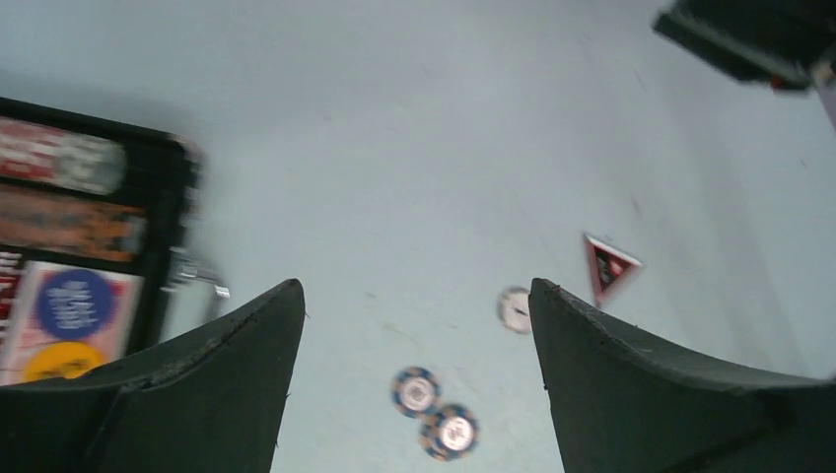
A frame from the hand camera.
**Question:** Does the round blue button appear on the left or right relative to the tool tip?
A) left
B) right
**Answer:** A)

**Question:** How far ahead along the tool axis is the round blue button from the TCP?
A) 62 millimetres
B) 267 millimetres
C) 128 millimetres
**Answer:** A)

